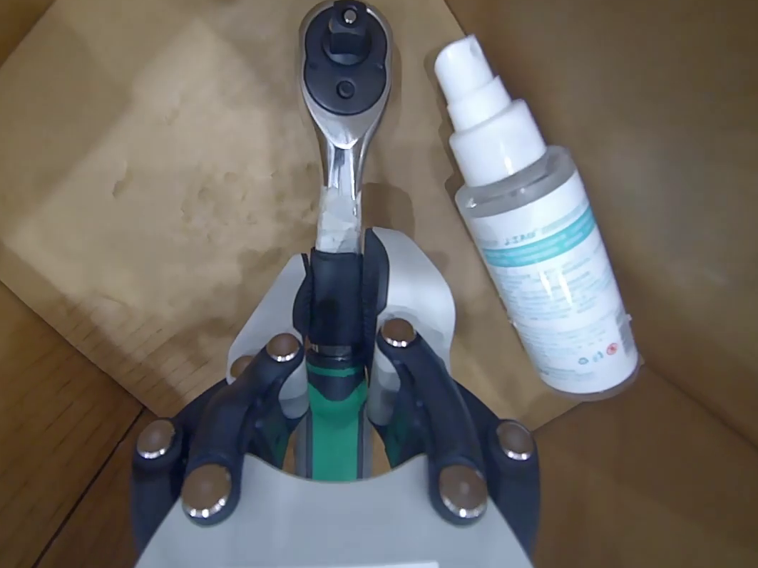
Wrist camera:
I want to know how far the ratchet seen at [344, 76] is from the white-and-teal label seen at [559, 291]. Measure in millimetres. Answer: Measured point to point, the ratchet and the white-and-teal label are 97 millimetres apart.
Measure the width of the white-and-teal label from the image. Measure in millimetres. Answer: A gripper closing on the white-and-teal label needs an opening of about 38 millimetres.
